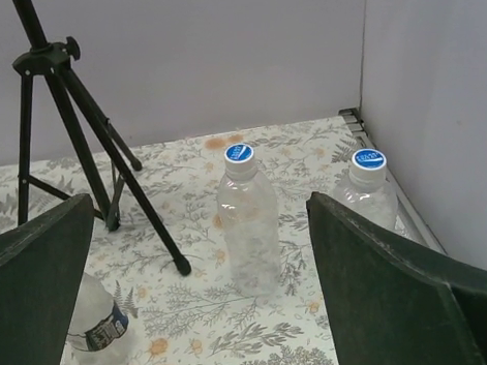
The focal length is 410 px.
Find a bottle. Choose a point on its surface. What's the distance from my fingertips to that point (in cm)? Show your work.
Where the fingertips would meet: at (200, 203), depth ≈ 14.9 cm
Bottle: at (246, 193), depth ≈ 40.2 cm
Ahead = object depth - fingertip depth = 40.2 - 14.9 = 25.3 cm
Right of the fingertips ≈ 4.3 cm
Down from the fingertips ≈ 2.3 cm
Total distance = √(ahead² + right² + down²) = √(25.3² + 4.3² + 2.3²) = 25.8 cm
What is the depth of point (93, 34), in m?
0.698
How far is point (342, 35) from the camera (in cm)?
71.5
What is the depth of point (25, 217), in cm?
55.1
